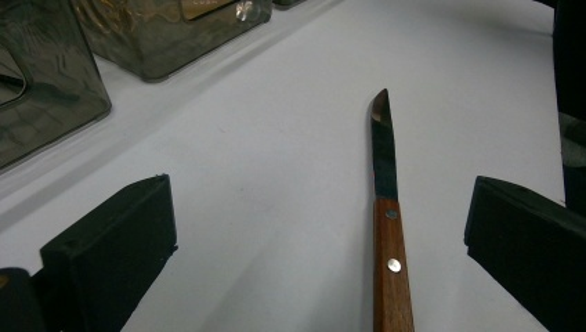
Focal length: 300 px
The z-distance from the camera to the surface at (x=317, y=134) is 19.6cm.
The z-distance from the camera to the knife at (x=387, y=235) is 14.0cm.
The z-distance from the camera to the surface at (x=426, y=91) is 24.7cm.
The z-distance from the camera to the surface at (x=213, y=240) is 14.0cm.
